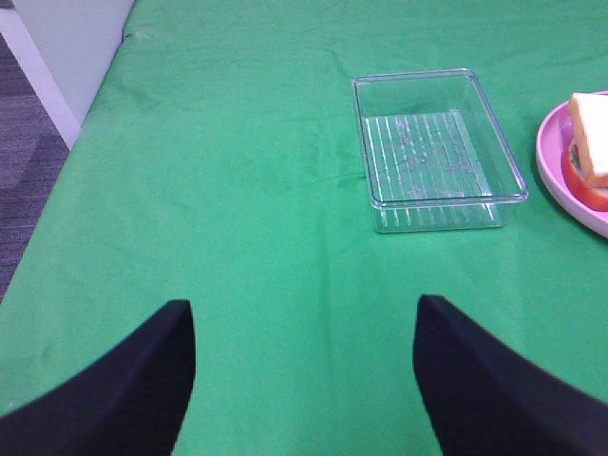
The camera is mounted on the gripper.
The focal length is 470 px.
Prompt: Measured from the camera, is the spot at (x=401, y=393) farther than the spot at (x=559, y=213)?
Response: No

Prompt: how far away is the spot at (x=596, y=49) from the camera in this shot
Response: About 615 millimeters

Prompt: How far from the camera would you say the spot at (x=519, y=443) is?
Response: About 69 millimeters

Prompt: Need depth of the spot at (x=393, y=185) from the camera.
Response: About 477 millimeters

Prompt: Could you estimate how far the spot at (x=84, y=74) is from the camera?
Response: About 585 millimeters

